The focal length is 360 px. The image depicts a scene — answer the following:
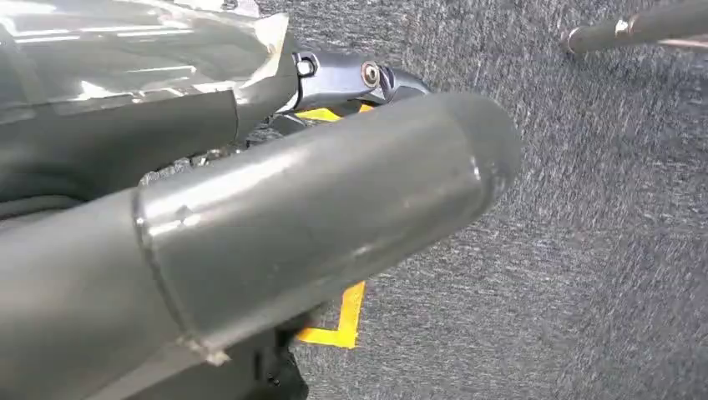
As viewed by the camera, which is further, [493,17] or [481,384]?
[481,384]

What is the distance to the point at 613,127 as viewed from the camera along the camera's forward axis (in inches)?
21.24

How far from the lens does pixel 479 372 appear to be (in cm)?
71.9

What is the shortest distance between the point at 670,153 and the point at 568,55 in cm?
23.1

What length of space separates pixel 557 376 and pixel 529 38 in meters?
0.634

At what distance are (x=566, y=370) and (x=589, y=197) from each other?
1.199 feet

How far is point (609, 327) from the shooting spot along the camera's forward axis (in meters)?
0.669

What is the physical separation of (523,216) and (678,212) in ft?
0.818

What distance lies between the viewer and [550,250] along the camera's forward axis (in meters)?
0.616

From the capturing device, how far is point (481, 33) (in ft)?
1.648

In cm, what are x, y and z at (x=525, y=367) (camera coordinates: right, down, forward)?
(34.1, 32.6, 70.9)

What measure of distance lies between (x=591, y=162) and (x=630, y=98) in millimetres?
102

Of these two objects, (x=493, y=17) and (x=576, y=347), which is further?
(x=576, y=347)

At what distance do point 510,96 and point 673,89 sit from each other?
0.231 meters

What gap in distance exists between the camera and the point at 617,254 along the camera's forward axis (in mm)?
615

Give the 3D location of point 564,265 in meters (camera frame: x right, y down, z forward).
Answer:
(0.368, 0.110, 0.626)

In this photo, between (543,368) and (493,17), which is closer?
(493,17)

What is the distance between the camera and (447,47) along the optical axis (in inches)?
20.09

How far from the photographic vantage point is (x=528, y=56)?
510 mm

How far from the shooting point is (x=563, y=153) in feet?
1.826

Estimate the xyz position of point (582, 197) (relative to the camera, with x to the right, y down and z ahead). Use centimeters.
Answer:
(37.0, -0.9, 58.0)
